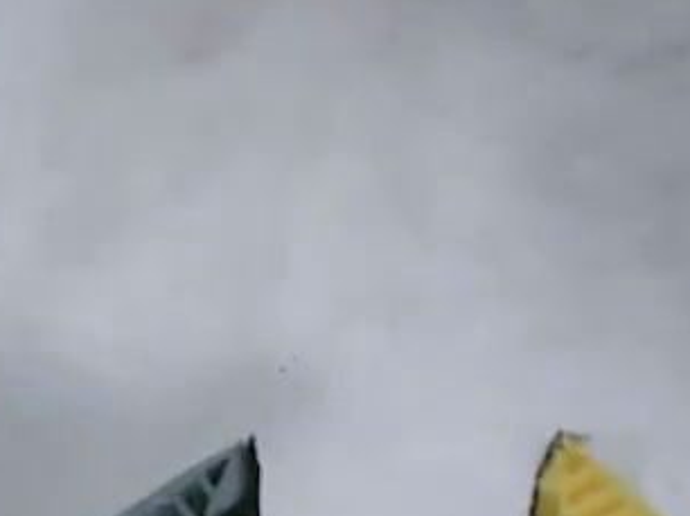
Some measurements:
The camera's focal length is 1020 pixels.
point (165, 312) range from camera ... 19.2 cm.
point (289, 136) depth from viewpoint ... 18.2 cm.
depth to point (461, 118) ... 17.9 cm.
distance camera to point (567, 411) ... 19.3 cm.
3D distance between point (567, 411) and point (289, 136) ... 7.4 cm.
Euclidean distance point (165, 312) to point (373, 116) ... 5.4 cm.
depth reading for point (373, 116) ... 18.0 cm.
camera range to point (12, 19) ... 17.9 cm.
